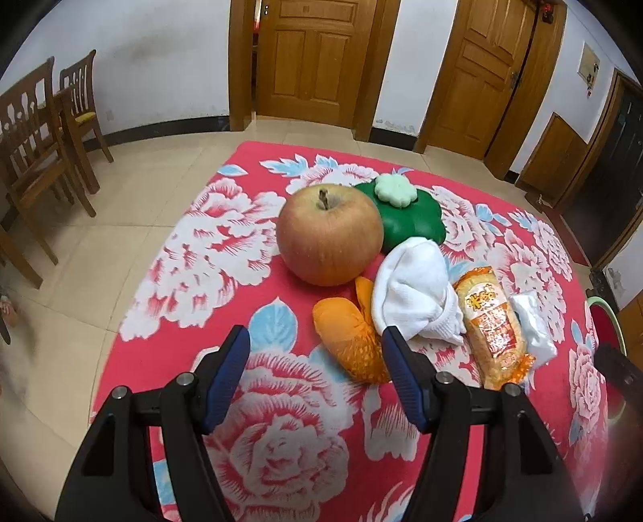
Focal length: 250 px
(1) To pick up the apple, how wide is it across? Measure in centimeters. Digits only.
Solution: 6.5
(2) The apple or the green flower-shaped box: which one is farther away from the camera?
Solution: green flower-shaped box
